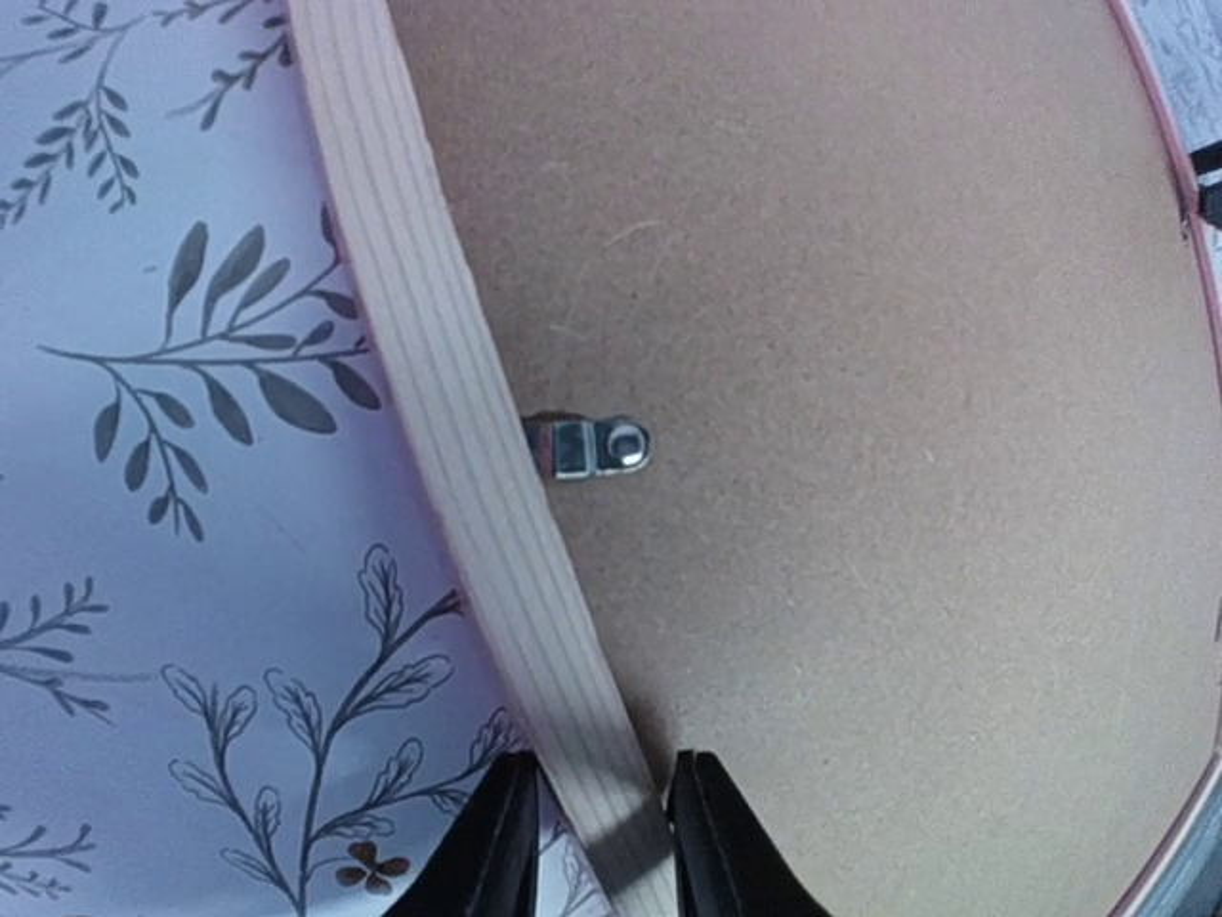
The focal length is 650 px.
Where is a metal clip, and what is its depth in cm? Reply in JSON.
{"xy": [575, 447], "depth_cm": 9.3}
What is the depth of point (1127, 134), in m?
0.141
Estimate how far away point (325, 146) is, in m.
0.081
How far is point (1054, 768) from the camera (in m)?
0.138
